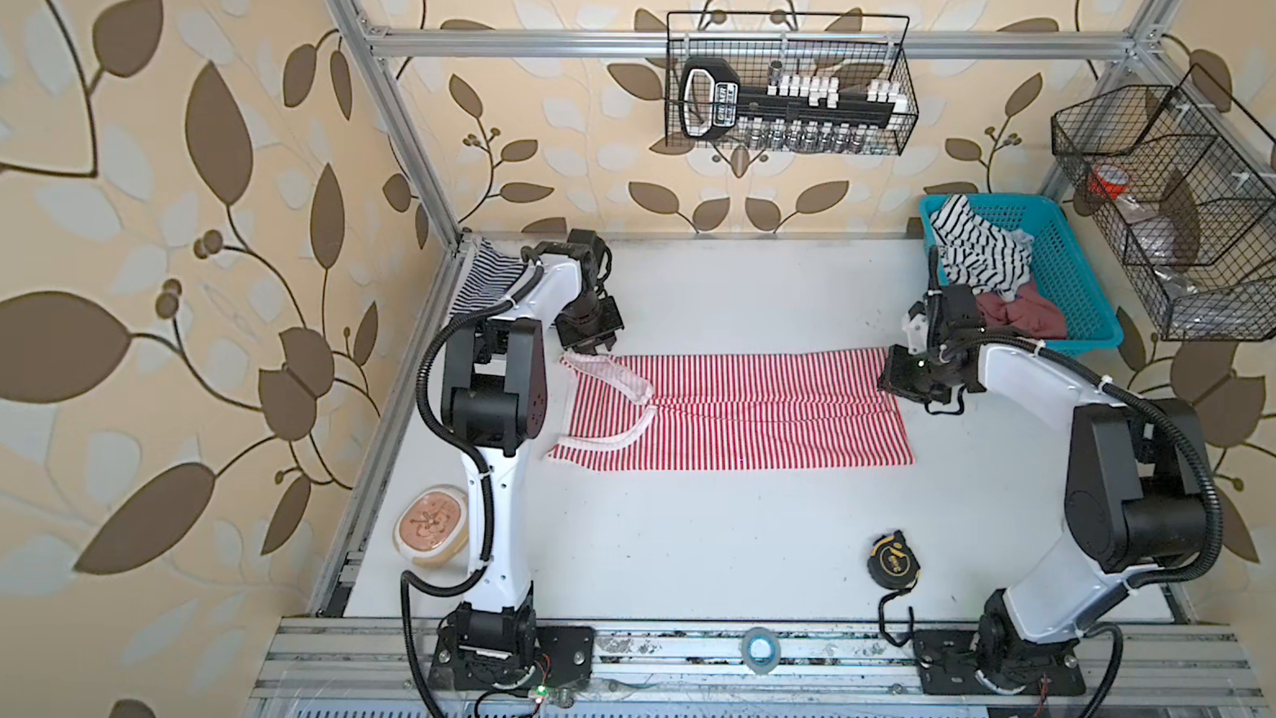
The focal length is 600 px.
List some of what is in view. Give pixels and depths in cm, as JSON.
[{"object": "red cap plastic bottle", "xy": [1146, 223], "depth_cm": 71.5}, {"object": "black white tool rack", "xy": [786, 111], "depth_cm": 85.7}, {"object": "small tape roll on rail", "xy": [761, 649], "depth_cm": 76.5}, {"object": "aluminium front rail", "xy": [298, 660], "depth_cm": 76.8}]
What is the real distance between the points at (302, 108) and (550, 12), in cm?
37.4
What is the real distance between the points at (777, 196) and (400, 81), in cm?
69.8
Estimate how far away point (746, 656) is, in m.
0.760
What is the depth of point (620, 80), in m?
0.993
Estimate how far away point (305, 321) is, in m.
0.825
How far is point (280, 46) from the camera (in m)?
0.792
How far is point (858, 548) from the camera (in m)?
0.846
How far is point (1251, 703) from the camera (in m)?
0.733
